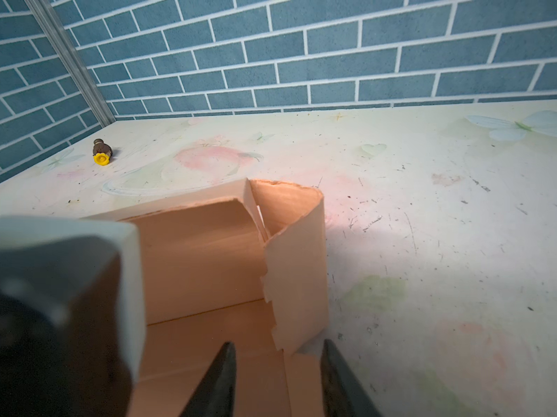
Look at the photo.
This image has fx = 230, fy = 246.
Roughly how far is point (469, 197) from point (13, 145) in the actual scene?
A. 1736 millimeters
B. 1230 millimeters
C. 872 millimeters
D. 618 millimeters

C

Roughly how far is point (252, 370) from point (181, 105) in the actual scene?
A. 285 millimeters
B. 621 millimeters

B

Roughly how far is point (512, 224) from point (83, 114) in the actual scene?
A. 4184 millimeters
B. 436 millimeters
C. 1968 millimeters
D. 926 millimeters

D

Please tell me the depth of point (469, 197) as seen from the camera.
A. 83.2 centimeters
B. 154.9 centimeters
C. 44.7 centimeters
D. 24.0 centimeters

D

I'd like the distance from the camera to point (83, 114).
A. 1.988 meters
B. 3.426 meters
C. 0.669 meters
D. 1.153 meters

C

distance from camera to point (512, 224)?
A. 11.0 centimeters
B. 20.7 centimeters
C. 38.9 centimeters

B

